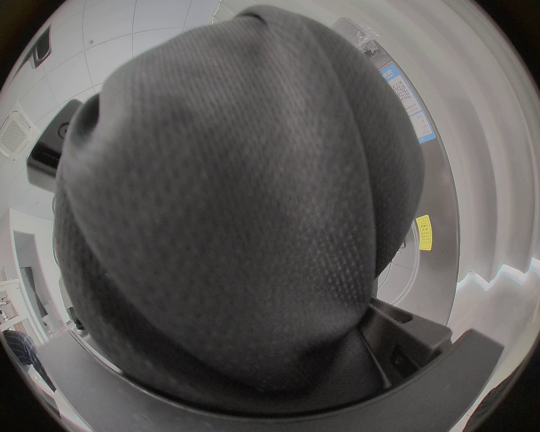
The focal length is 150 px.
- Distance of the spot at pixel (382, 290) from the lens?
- Roughly 23.9 centimetres from the viewpoint.
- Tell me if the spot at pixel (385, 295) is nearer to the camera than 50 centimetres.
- yes
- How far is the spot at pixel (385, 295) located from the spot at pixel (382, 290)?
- Looks like 1.3 centimetres.
